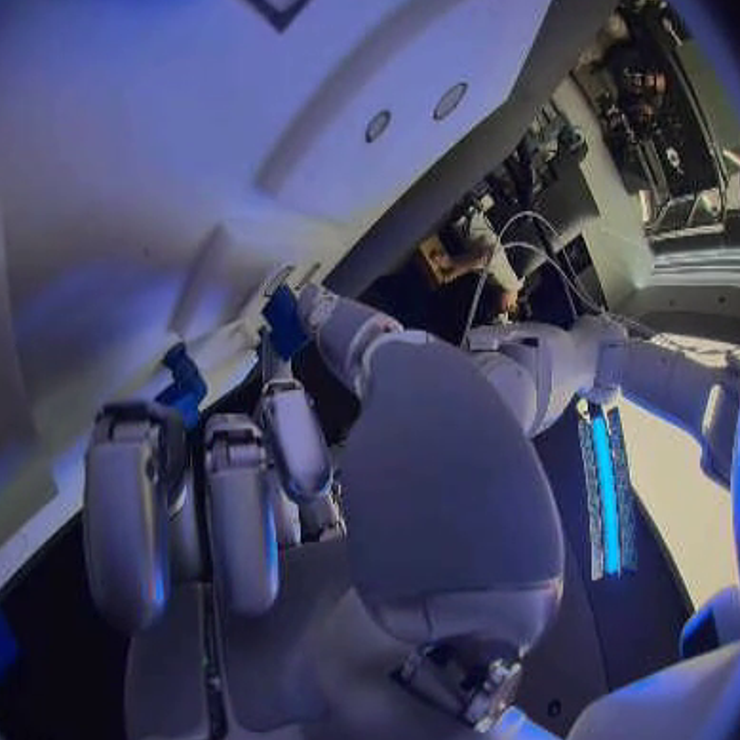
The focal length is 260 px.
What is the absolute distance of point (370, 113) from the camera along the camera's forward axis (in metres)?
0.077

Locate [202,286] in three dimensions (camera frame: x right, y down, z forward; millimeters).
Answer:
(-66, -28, 88)

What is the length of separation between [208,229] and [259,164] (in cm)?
2.5

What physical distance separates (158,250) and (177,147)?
30 mm

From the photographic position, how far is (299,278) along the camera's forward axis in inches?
6.91

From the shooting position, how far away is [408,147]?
0.122m

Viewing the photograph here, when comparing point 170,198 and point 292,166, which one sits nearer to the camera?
point 170,198

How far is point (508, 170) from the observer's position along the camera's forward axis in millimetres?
578

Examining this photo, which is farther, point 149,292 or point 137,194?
point 149,292

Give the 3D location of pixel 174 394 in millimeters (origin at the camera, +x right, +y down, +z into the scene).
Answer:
(-127, 11, 136)

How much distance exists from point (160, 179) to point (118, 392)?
91 mm

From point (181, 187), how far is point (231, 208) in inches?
0.92

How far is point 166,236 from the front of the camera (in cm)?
5.9

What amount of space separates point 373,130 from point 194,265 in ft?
0.268

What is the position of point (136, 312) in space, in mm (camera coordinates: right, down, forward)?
(-84, -18, 68)

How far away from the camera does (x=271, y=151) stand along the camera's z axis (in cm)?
6.8

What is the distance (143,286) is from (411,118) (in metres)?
0.122

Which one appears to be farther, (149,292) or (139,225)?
(149,292)

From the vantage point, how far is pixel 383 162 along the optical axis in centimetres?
11.8

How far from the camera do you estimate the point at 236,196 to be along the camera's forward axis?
7.2 cm

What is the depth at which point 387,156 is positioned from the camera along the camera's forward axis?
4.55 inches
